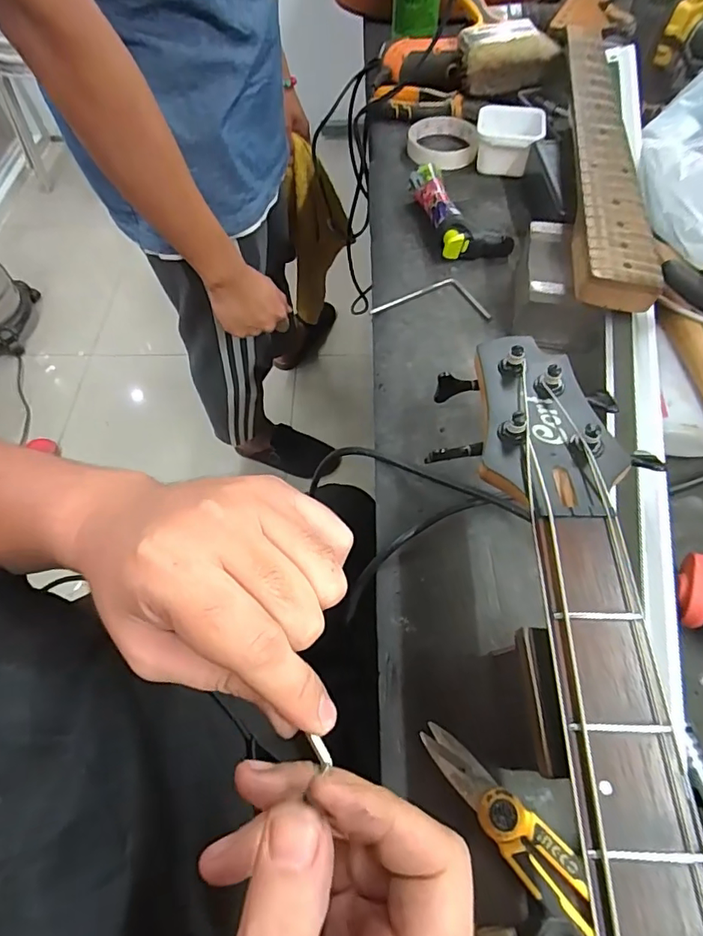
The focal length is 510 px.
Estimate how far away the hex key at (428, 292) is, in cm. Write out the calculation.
Endpoints: (369, 311), (491, 316)
Real size ≈ 11.7 cm
Size in the image = sqrt((491 - 369)^2 + (316 - 311)^2) = 122 px
Depth = focal length * real size / size in the image = 510 * 11.7 / 122 = 48.9 cm
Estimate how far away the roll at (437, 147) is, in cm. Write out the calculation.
Endpoints: (406, 144), (477, 144)
Real size ≈ 8.5 cm
Size in the image = 477 - 406 = 71 px
Depth = focal length * real size / size in the image = 510 * 8.5 / 71 = 61.1 cm
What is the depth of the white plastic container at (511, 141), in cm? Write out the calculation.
Endpoints: (511, 105), (511, 177)
Real size ≈ 8.2 cm
Size in the image = 177 - 105 = 72 px
Depth = focal length * real size / size in the image = 510 * 8.2 / 72 = 58.1 cm
